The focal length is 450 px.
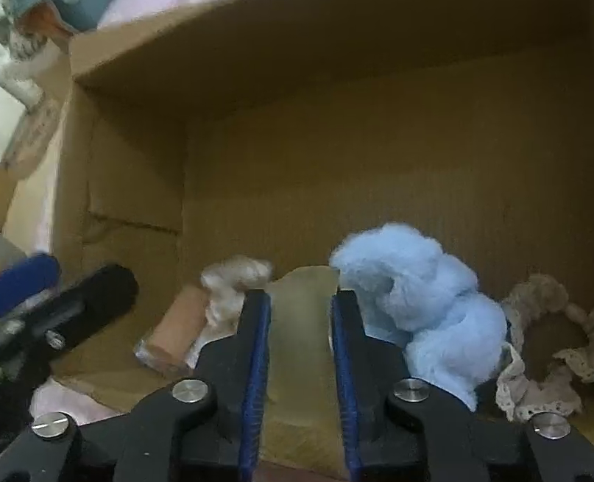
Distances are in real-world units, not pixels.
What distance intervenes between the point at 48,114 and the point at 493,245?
267.8 cm

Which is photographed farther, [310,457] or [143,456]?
[310,457]

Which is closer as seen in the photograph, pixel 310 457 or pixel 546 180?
pixel 310 457

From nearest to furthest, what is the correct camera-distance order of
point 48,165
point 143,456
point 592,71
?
point 143,456, point 592,71, point 48,165

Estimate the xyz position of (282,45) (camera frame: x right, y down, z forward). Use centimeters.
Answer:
(-0.8, -9.7, 21.1)

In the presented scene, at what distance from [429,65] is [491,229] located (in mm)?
95

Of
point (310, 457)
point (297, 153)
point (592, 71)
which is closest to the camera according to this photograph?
point (310, 457)

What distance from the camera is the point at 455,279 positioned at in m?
0.158

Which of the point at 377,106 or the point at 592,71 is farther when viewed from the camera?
the point at 377,106

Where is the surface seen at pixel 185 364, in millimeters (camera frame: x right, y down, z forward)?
(-64, 73, 251)

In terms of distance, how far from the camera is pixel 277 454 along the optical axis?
0.146 meters

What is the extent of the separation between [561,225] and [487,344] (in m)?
0.081

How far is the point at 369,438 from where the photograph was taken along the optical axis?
0.075m

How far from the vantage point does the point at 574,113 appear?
18.5 cm

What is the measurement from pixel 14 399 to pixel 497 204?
21.0 cm

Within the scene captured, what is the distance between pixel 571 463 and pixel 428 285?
9.5cm

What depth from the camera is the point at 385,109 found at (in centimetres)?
24.2

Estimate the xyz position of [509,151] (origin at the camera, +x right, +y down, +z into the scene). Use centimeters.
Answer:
(10.5, -4.2, 20.3)

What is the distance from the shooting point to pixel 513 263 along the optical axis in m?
0.198

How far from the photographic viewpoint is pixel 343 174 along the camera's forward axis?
253mm

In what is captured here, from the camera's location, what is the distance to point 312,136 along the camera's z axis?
266 millimetres

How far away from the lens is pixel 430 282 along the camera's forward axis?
0.500 feet

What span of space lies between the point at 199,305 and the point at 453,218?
0.502ft
